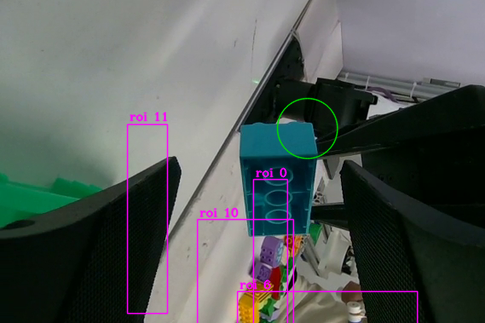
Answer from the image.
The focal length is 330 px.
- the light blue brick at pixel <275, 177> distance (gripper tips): 0.010 m
